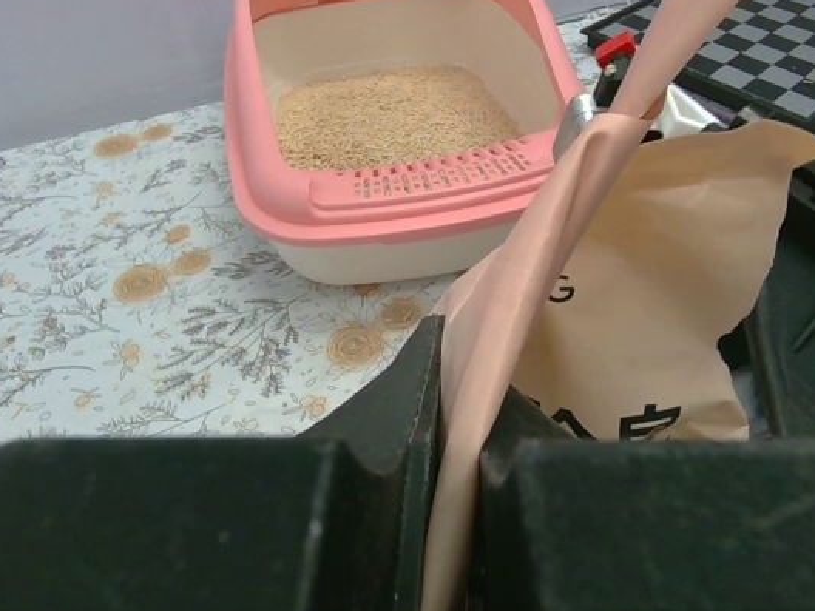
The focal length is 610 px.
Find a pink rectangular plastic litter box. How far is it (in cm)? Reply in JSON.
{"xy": [420, 184], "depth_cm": 39.8}
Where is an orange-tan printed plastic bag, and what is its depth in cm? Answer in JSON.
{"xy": [652, 304], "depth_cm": 14.6}
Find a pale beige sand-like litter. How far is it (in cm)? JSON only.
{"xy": [389, 119], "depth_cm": 58.1}
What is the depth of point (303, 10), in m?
0.612
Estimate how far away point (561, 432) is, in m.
0.084
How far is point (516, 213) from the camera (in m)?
0.396
